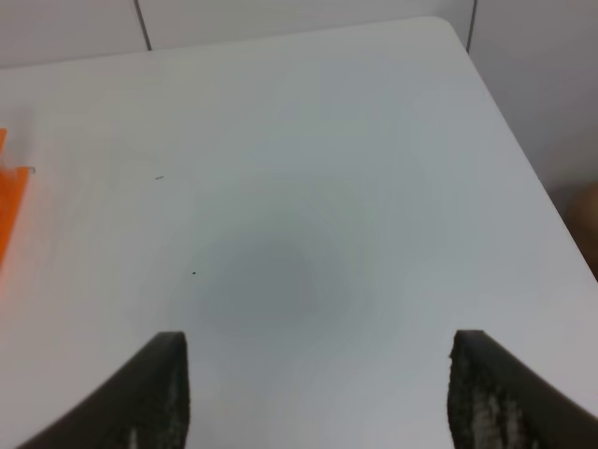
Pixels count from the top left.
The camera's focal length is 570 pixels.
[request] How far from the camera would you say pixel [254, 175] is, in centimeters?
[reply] 53.6 cm
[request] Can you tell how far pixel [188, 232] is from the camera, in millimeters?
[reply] 492 mm
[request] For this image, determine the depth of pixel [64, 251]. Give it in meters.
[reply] 0.487 m
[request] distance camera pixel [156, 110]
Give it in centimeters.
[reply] 61.4 cm
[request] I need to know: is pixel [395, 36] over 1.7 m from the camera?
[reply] nope
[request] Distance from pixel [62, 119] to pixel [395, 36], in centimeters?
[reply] 39.1 cm
